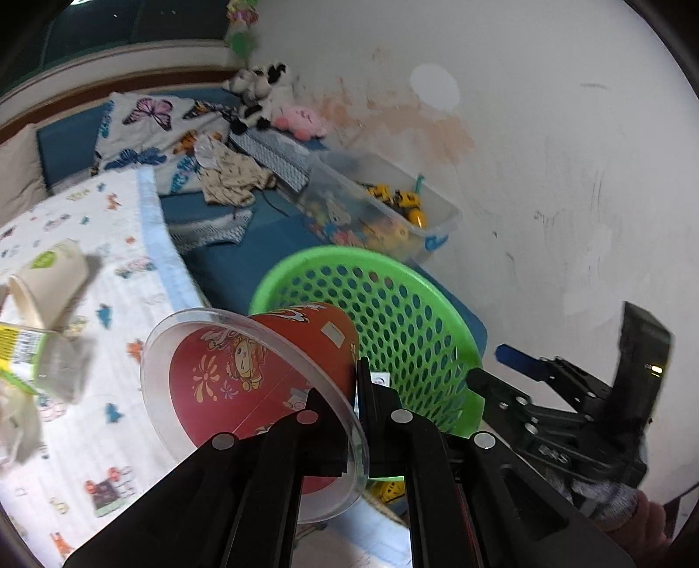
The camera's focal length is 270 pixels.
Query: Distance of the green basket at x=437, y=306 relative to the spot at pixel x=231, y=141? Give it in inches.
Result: 44.5 in
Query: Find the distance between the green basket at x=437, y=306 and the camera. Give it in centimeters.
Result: 35.2 cm
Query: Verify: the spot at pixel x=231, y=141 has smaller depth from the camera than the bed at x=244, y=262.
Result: No
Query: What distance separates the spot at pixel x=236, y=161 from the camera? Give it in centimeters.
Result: 86.7 cm
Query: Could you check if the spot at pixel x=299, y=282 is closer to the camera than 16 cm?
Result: No
